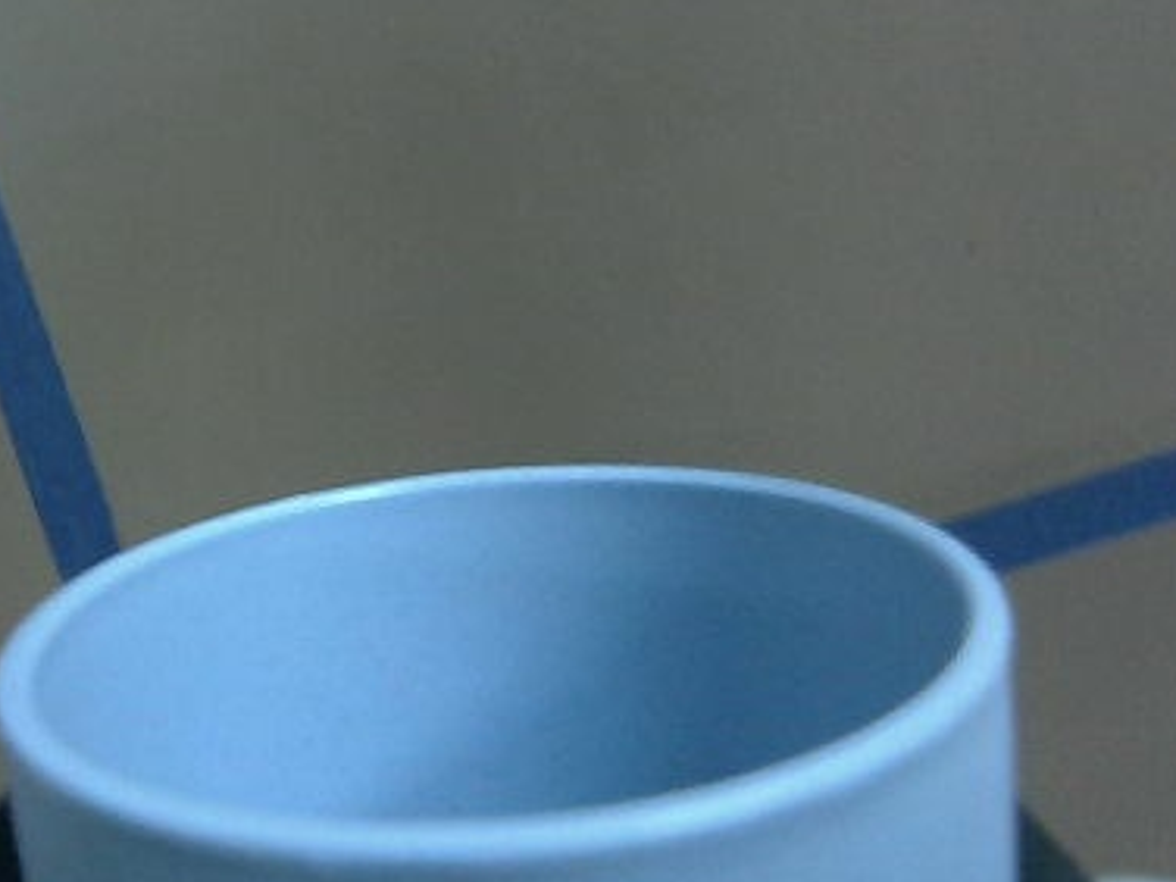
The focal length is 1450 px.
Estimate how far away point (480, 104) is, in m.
0.204
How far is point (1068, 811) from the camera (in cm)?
21.4
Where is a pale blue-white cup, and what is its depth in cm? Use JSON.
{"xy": [567, 727], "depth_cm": 15.8}
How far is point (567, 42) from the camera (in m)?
0.203
